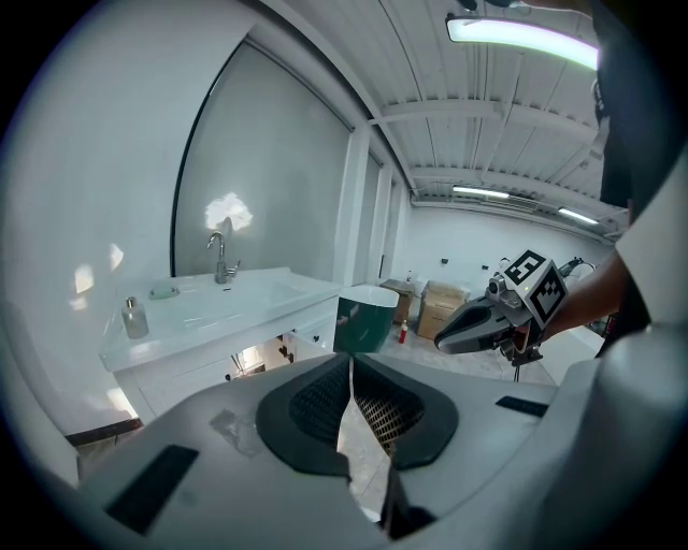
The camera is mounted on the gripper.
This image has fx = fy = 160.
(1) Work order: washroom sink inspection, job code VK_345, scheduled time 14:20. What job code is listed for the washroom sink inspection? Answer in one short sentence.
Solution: The job code is VK_345.
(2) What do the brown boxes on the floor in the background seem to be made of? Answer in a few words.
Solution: Brown cardboard.
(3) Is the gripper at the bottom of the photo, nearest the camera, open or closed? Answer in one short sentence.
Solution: The gripper is closed, with its fingertips meeting.
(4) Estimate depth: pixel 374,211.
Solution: 2.46m
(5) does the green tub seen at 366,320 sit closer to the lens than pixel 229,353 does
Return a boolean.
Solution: false
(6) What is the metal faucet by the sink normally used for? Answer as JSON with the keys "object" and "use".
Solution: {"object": "faucet", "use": "running water into the sink for washing"}
